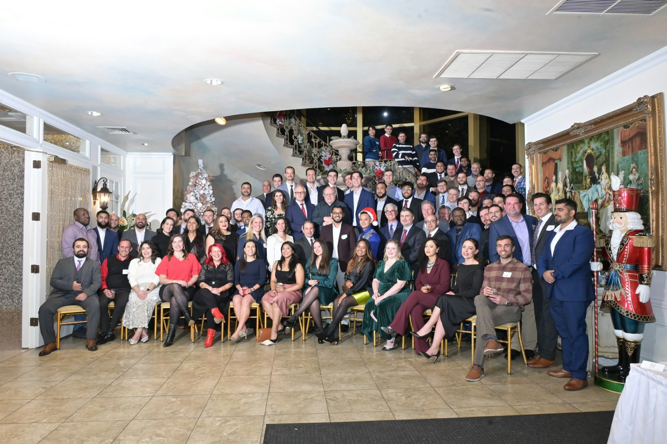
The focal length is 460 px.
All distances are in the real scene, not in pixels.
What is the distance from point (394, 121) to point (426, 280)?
10912mm

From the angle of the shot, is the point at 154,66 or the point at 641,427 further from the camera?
the point at 154,66

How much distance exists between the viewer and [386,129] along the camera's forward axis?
1141 cm

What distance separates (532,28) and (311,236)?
11.7 feet

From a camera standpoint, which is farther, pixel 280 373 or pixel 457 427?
pixel 280 373

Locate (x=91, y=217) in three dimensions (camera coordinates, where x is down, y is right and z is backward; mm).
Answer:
(-66, -3778, -7254)

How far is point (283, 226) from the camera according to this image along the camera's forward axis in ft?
20.1

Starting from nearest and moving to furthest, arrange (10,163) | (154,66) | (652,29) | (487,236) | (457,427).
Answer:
1. (457,427)
2. (652,29)
3. (154,66)
4. (487,236)
5. (10,163)

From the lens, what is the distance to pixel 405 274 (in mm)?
5352

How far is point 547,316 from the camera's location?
15.1ft

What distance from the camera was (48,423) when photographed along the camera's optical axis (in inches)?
129

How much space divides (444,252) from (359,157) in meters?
8.43

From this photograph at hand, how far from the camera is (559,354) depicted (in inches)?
201

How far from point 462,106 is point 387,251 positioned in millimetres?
2037

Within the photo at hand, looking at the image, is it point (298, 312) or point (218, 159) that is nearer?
point (298, 312)

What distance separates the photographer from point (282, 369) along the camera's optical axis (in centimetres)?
446

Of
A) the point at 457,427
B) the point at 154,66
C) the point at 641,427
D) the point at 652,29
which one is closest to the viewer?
the point at 641,427

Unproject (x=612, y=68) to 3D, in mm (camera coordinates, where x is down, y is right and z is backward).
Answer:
(-1500, 2725, -4531)

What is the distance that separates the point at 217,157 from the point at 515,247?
7.78 m

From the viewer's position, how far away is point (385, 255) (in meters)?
5.54

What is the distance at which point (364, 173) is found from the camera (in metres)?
10.8

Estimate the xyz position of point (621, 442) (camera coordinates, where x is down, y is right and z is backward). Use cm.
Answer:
(101, 132, -212)

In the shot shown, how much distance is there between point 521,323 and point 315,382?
2.37 meters
